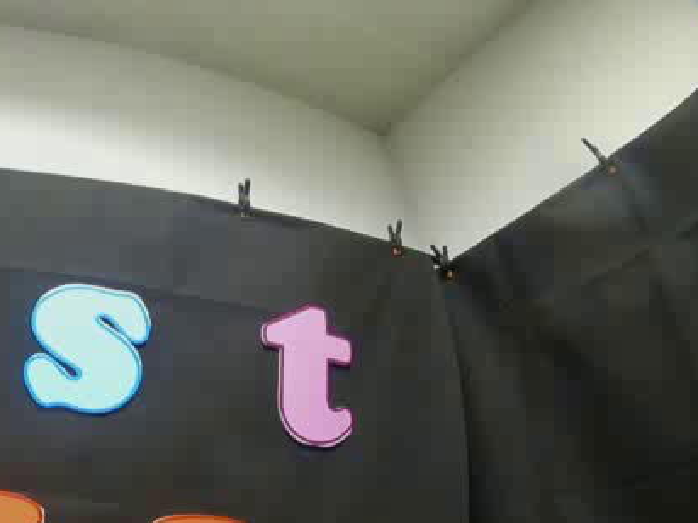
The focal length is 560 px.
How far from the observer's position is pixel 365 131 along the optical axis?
2844 millimetres

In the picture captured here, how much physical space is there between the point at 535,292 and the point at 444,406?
0.380m

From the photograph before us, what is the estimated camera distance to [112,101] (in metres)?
1.970

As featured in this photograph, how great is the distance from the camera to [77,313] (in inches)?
33.37

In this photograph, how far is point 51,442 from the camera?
68.6cm

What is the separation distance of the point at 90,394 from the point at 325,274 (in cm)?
59.5

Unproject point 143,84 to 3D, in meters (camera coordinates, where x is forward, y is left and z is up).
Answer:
(2.139, 0.739, 0.879)

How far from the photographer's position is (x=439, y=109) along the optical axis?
2625mm

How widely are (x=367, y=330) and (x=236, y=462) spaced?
45.3 centimetres

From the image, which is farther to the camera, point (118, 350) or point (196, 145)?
point (196, 145)

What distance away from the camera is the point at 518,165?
7.134ft

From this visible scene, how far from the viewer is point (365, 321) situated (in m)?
1.185

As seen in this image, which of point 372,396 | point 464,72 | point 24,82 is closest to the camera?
point 372,396

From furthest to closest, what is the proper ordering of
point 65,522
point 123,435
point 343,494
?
point 343,494, point 123,435, point 65,522

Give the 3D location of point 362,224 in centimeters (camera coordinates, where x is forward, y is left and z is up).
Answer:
(234.7, -6.4, 17.2)

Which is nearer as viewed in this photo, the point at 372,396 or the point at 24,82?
the point at 372,396

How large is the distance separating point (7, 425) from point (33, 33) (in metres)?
2.131

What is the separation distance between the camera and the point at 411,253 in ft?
4.642

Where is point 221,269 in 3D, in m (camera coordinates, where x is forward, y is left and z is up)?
(1.071, 0.246, -0.018)

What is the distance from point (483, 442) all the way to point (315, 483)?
1.411 feet

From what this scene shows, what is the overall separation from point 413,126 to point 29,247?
7.231 feet

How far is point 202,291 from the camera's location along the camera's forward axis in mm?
1013

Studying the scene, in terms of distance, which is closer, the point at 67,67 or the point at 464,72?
the point at 67,67
